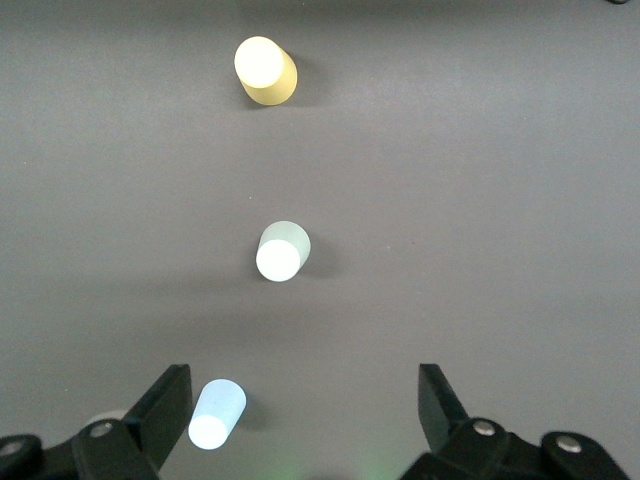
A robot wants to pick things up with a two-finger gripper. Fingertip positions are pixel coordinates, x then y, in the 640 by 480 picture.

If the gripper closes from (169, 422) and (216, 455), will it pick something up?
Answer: No

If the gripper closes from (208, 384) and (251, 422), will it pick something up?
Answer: No

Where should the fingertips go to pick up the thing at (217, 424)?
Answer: [[191, 408], [240, 427]]

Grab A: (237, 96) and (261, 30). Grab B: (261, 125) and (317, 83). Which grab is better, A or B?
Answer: A

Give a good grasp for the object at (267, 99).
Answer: [[240, 94], [290, 48]]

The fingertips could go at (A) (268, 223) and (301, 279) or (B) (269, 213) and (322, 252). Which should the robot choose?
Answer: A

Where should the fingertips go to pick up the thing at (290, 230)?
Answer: [[256, 239], [308, 264]]

